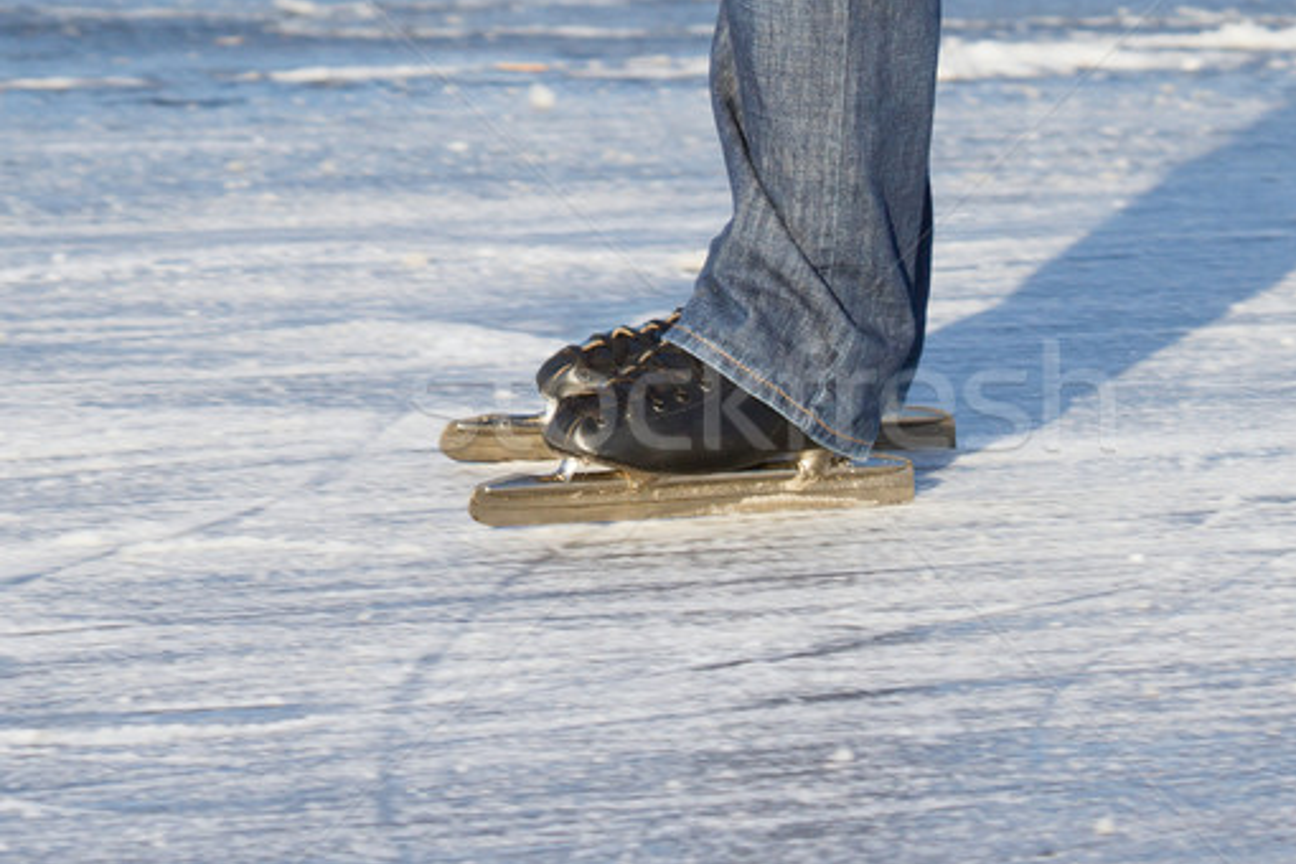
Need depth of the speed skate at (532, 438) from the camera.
Roughly 7.9 feet.
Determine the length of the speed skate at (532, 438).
Roughly 1.3 feet.
